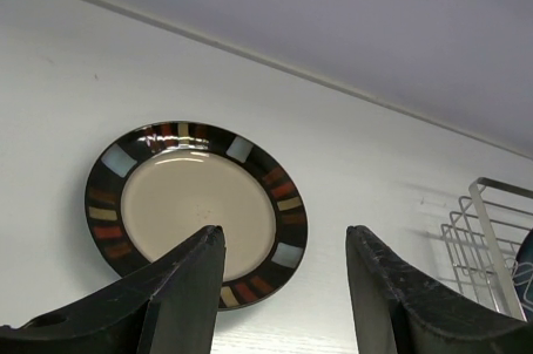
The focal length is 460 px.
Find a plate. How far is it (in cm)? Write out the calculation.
Location: (169, 179)
Edge pixels: (89, 174), (304, 247)
Size in the image = √((304 − 89)² + (247 − 174)²) = 227 px
True size ≈ 21.8 cm
Depth = focal length × true size / size in the image = 460 × 21.8 / 227 = 44.2 cm
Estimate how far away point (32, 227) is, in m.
0.397
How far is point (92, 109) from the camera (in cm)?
50.8
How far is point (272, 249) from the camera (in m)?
0.465
